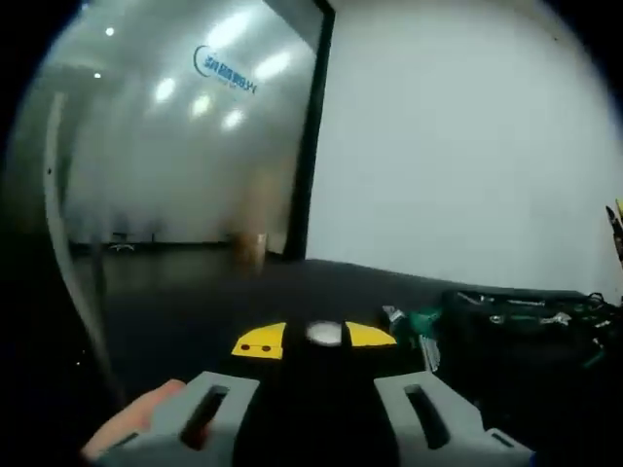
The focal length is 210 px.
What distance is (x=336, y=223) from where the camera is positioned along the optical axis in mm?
747

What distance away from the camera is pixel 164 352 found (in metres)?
0.12

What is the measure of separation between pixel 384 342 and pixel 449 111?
802mm

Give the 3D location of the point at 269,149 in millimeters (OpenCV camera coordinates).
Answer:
(-150, -274, 622)

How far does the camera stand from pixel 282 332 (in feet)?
0.31

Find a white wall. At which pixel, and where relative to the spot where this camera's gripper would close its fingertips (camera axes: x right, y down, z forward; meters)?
(467,146), offset (0.517, -0.344, 0.385)

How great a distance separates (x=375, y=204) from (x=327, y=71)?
70.5cm

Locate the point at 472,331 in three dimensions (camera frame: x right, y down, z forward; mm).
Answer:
(173, 108, 158)

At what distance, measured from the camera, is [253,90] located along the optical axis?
19.69 inches

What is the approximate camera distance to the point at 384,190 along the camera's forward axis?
0.66 meters

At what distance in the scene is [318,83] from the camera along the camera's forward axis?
0.77 meters

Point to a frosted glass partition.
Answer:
(165, 137)

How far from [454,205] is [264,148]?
634mm

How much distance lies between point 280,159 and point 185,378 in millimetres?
687

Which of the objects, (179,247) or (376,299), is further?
(179,247)

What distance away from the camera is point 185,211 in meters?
0.41

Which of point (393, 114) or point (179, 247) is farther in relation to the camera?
point (393, 114)

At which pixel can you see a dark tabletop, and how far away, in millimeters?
(224, 302), 274 millimeters

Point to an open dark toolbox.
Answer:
(526, 341)

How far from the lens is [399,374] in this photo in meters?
0.06
